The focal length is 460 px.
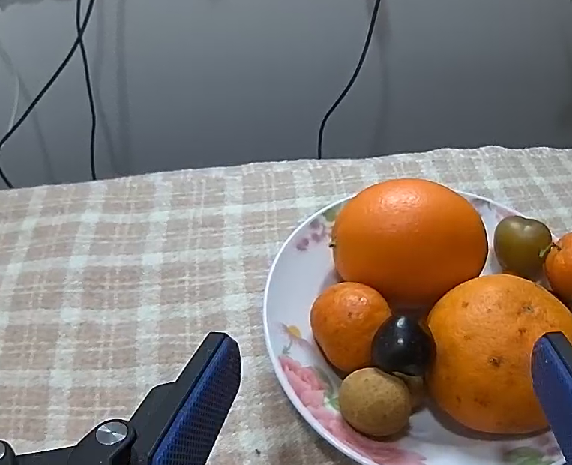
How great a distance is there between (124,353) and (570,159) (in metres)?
0.388

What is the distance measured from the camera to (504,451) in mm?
158

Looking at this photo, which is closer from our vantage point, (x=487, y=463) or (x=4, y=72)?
(x=487, y=463)

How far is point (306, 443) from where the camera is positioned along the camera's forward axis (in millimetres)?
189

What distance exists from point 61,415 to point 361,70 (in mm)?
411

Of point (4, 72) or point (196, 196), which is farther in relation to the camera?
point (4, 72)

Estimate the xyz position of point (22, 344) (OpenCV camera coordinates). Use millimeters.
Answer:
(-148, 61, 219)

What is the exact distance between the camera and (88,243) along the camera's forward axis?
0.273 metres

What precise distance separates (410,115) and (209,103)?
0.739 ft

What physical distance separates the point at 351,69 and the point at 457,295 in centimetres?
33.4

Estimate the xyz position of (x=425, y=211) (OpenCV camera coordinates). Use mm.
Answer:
(62, -9, 198)

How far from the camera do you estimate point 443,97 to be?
488 mm

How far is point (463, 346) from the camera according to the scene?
0.163 meters

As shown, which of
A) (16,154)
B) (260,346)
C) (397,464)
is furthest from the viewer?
(16,154)

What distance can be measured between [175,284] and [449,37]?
377 mm

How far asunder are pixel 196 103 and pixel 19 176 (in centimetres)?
23.3

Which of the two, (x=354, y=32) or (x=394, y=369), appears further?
(x=354, y=32)

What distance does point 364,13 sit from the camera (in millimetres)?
411

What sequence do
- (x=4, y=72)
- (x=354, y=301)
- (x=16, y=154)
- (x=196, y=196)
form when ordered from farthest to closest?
(x=16, y=154) > (x=4, y=72) > (x=196, y=196) > (x=354, y=301)

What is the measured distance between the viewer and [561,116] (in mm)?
525

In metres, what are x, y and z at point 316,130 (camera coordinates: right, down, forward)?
(0.032, -0.111, 0.499)

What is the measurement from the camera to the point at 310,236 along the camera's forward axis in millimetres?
241

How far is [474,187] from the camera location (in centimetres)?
32.3
